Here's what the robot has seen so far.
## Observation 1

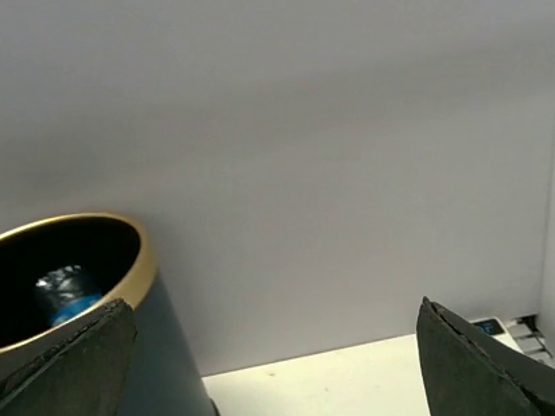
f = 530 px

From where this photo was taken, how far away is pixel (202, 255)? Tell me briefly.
633 millimetres.
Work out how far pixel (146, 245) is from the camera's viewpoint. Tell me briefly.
The camera is 489 millimetres from pixel (146, 245).
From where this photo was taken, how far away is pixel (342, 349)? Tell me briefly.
Somewhere near 712 millimetres.
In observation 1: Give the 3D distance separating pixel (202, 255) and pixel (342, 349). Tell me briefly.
Roughly 240 millimetres in a straight line.
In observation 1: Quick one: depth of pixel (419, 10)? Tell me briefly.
Depth: 534 millimetres.
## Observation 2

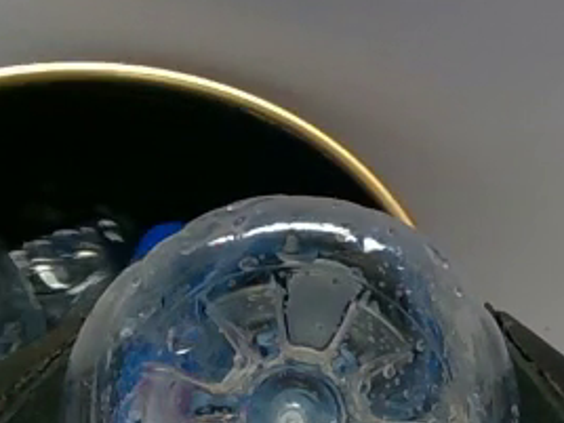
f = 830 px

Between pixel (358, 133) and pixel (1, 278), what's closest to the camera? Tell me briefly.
Pixel (1, 278), it seems.
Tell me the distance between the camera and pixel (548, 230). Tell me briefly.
I'd say 320 millimetres.
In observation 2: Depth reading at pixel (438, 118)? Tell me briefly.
The depth is 297 millimetres.
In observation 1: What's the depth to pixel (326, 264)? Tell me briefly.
Around 653 millimetres.
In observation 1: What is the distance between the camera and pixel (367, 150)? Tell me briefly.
Pixel (367, 150) sits about 593 millimetres away.
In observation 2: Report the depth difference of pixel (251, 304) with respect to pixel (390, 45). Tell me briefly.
Estimated -156 millimetres.
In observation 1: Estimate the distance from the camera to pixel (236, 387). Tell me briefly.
Maybe 684 millimetres.
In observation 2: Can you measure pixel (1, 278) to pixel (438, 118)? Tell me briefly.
Roughly 158 millimetres.
